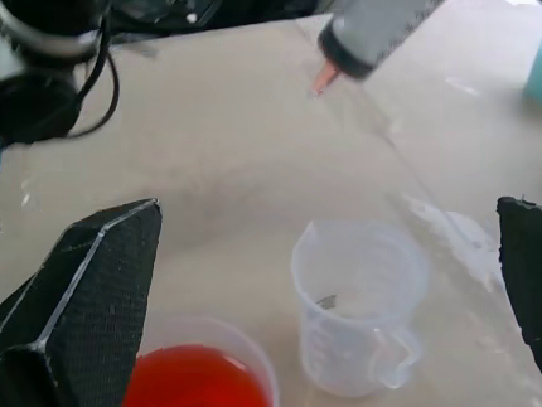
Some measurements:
> How far into the scene is the spot at pixel [453, 260], counting from the camera?
1. 75 centimeters
2. 38 centimeters
2
> Judging from the image, how far is the spot at pixel [444, 206] from the spot at pixel [453, 260]?
1. 9 centimeters
2. 6 centimeters
3. 4 centimeters
4. 3 centimeters
2
> I'd like the distance from the camera to the spot at pixel [44, 313].
1. 3 centimeters
2. 6 centimeters
2
> How far does the camera sit from the spot at pixel [164, 359]?
1. 24 centimeters
2. 35 centimeters
3. 12 centimeters
4. 17 centimeters
1
> How far is the spot at pixel [310, 330] from me, looking through this camera?
1. 57 centimeters
2. 30 centimeters
2
> Is the separation between the spot at pixel [383, 335] and the camera under 10 centimeters?
1. Yes
2. No
2
